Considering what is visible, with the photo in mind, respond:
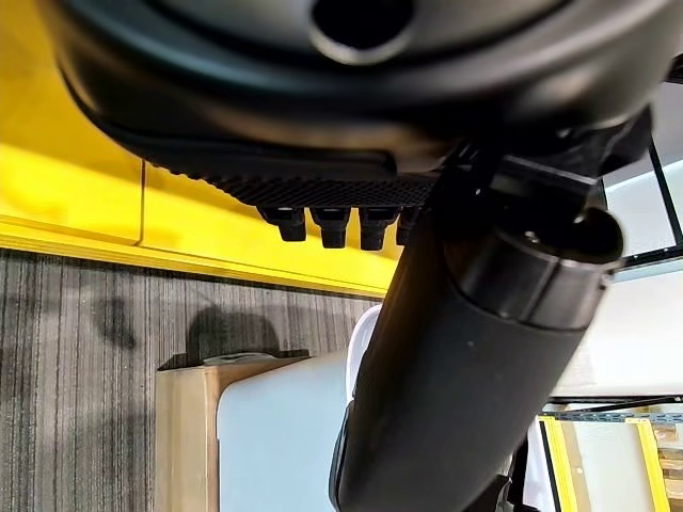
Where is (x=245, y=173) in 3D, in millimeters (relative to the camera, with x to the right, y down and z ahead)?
(-22, -18, 63)

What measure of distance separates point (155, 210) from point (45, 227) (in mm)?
108

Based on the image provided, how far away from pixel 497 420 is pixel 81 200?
17.83 inches

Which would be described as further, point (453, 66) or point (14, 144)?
point (14, 144)

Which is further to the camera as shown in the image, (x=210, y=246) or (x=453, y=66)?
(x=210, y=246)

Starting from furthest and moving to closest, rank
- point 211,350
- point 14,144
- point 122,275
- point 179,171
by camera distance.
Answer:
point 211,350 > point 122,275 > point 14,144 > point 179,171

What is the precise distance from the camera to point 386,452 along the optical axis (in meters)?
0.069

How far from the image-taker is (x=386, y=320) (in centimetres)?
6.4

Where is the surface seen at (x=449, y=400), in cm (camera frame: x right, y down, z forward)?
(1.7, 2.5, 6.0)

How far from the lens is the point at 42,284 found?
1.535 feet

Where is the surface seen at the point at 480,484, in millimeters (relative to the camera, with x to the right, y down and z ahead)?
(27, 48, 71)

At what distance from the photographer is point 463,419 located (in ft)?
0.203

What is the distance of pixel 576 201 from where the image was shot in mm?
53

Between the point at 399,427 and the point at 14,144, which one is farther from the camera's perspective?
the point at 14,144

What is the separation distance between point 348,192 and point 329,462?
27.4cm

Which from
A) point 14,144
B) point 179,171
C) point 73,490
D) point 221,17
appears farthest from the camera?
point 73,490

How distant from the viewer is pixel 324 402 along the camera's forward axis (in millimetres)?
302

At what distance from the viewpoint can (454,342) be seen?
55 mm

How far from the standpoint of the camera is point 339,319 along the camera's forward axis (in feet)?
3.007

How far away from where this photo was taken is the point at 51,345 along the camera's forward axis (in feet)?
1.509

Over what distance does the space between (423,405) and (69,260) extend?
633mm

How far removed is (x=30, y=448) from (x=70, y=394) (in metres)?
0.076

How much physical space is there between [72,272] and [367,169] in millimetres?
621
